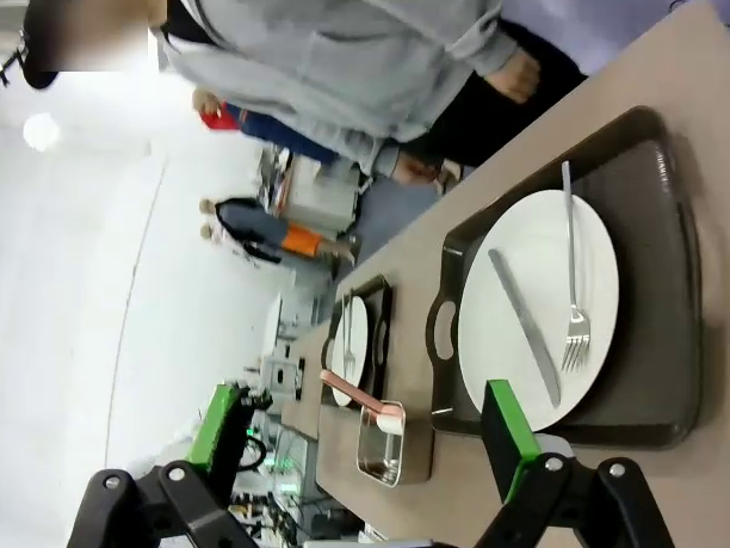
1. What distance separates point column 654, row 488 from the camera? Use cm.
Around 25.5 centimetres
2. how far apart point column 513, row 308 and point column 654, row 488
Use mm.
Around 253 millimetres
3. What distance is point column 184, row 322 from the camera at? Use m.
Around 4.970 metres
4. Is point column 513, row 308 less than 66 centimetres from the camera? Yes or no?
Yes
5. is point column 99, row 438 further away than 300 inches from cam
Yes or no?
No
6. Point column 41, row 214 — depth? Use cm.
Around 444.4 centimetres
